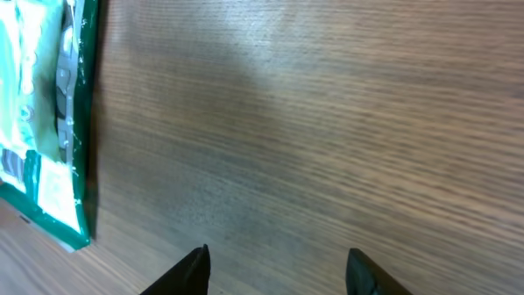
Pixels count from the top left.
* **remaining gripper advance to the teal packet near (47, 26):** 144 mm.
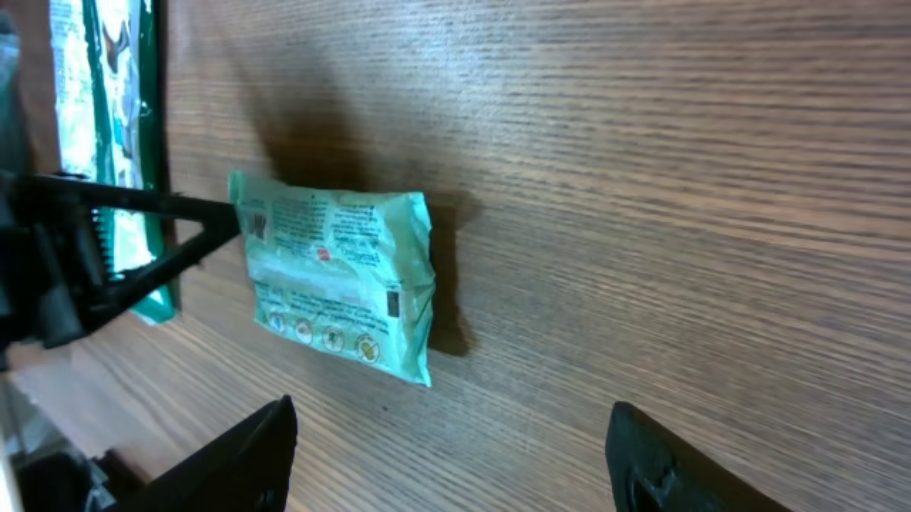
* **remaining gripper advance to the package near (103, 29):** 251 mm.
